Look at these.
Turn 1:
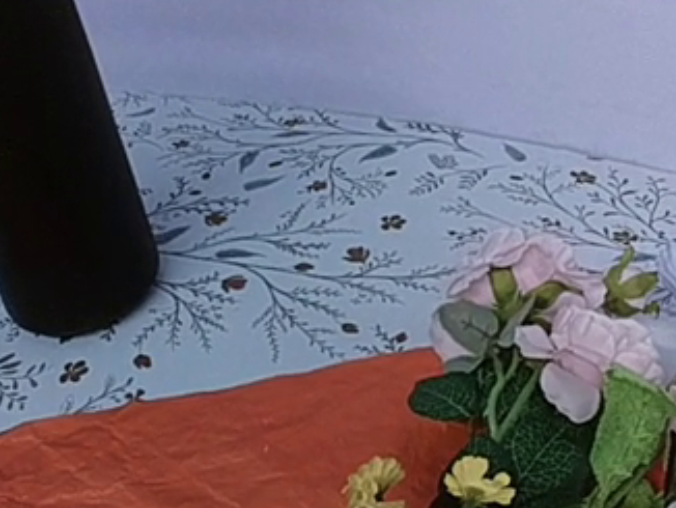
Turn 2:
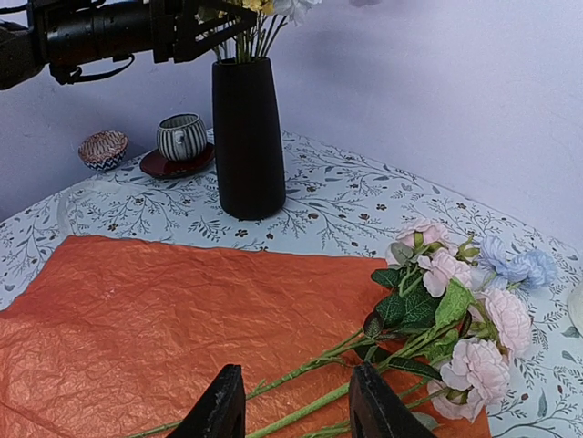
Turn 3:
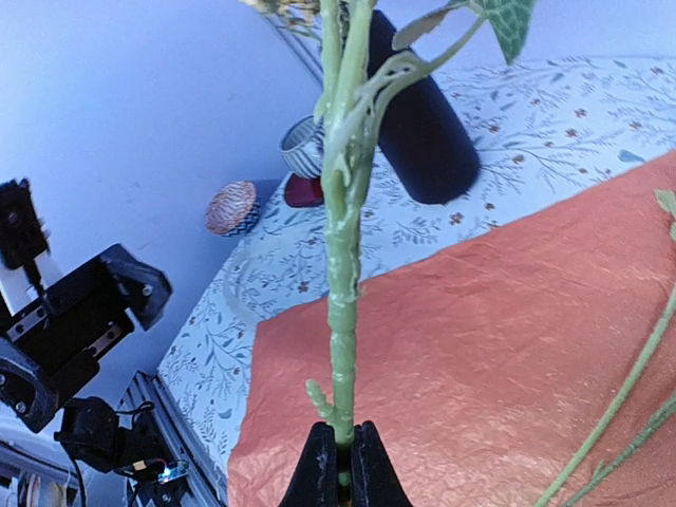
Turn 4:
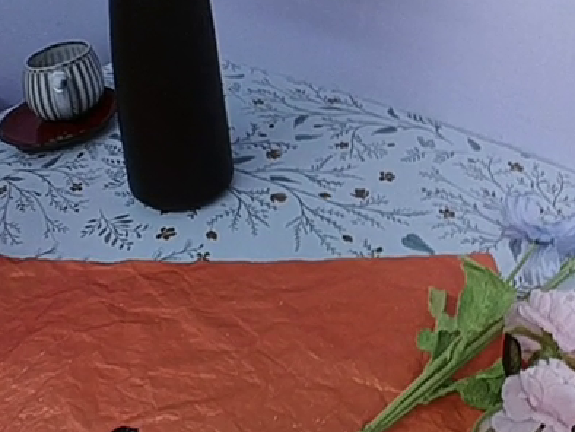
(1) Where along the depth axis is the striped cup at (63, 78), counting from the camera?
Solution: approx. 49.2 cm
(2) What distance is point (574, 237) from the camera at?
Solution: approx. 31.7 cm
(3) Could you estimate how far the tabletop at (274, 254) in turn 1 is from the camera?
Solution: approx. 42.8 cm
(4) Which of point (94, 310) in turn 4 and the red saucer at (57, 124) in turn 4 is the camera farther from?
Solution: the red saucer at (57, 124) in turn 4
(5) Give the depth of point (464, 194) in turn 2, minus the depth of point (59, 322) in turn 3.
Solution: 30.1 cm
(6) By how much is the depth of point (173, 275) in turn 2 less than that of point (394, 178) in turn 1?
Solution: 14.7 cm
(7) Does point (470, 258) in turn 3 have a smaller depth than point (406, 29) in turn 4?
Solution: yes
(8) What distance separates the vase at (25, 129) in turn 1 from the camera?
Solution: approx. 31.2 cm
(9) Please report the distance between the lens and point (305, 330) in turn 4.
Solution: approx. 32.5 cm
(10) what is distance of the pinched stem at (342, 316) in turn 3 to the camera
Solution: approx. 7.5 cm
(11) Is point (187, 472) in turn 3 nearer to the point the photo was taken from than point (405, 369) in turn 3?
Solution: no
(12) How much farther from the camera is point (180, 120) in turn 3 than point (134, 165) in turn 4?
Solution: 17.3 cm
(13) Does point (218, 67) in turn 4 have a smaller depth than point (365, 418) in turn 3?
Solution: no
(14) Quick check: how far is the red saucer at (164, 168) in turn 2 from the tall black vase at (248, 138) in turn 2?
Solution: approx. 26.4 cm
